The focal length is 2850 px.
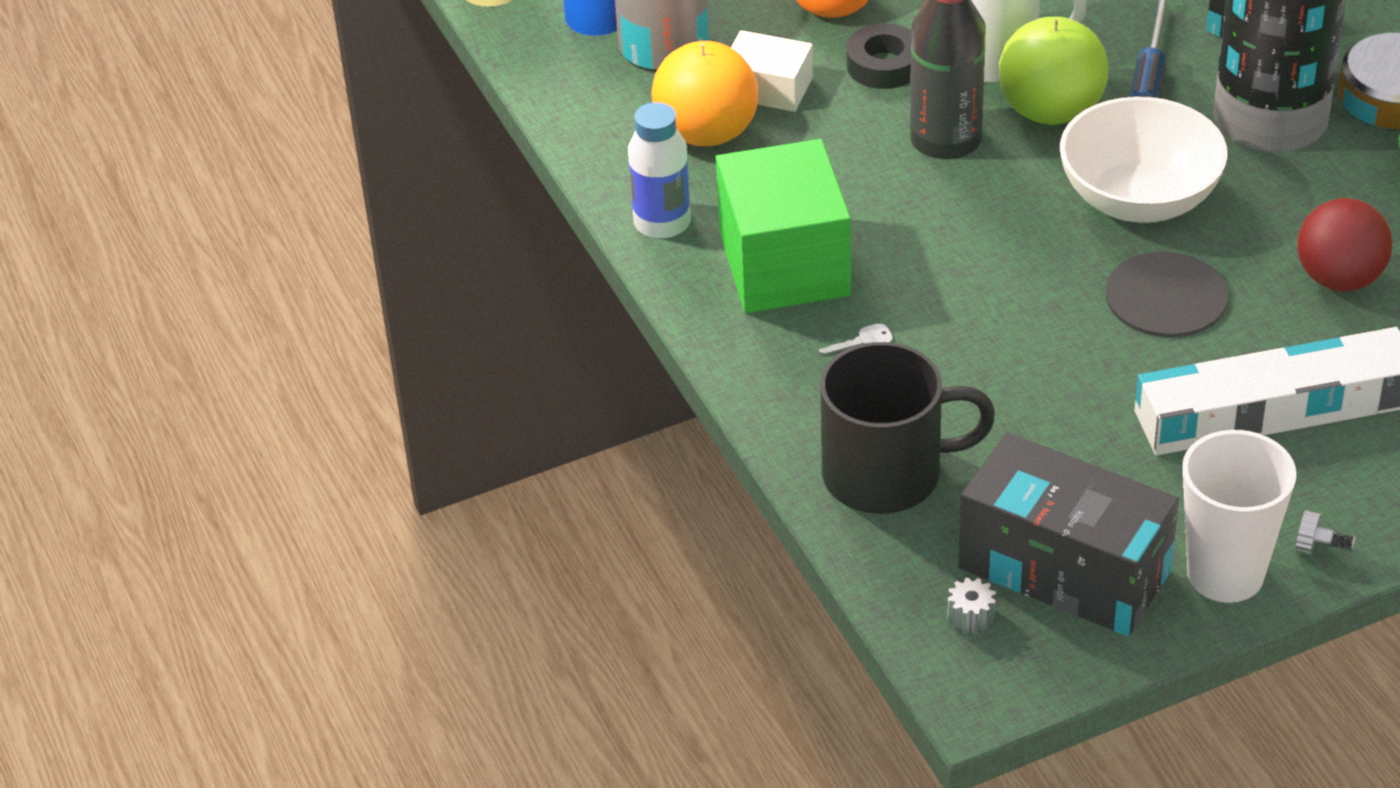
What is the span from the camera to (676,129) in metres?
2.091

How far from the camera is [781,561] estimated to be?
10.177ft

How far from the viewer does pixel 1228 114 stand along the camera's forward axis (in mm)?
2177

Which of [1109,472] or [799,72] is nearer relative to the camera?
[1109,472]

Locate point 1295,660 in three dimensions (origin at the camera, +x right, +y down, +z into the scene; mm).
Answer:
(621, 278, 2974)

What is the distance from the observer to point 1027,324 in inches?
80.75

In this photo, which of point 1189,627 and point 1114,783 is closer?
point 1189,627

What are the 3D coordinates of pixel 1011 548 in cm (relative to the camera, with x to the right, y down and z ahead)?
(20.1, 10.0, 184.4)

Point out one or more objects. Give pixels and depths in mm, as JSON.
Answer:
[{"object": "mug", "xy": [889, 451], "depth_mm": 1883}, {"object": "bolt", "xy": [1320, 535], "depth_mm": 1870}]

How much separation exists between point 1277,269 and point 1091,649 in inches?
15.52

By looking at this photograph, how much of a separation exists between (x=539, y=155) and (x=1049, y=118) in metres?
0.393

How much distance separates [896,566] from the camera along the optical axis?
189.1cm

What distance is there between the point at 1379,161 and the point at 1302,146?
0.192ft

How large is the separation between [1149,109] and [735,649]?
1.029 meters

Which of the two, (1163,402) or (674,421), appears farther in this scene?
(674,421)

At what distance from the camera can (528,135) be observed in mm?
2226

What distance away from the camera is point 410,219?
9.471ft

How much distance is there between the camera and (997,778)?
2881 millimetres
